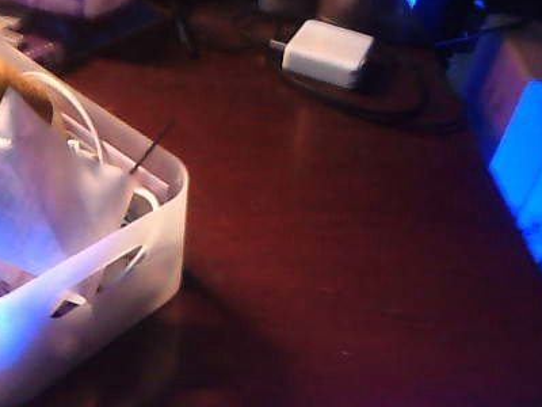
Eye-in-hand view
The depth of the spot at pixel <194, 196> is 0.470 m.
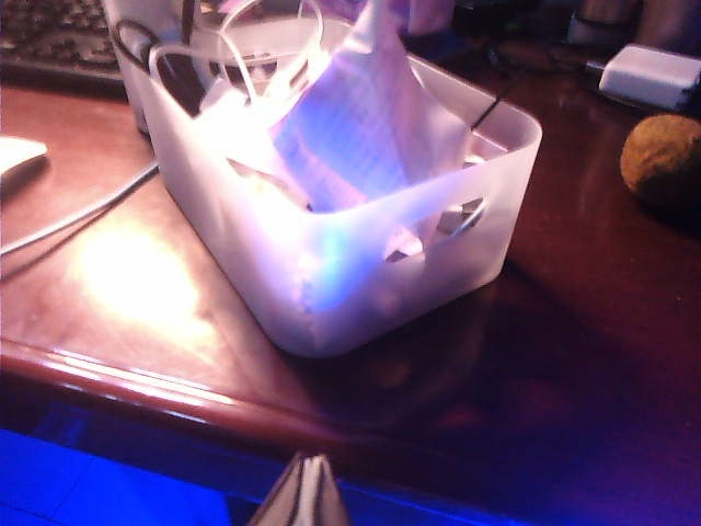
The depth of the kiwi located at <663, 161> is 0.322 m.
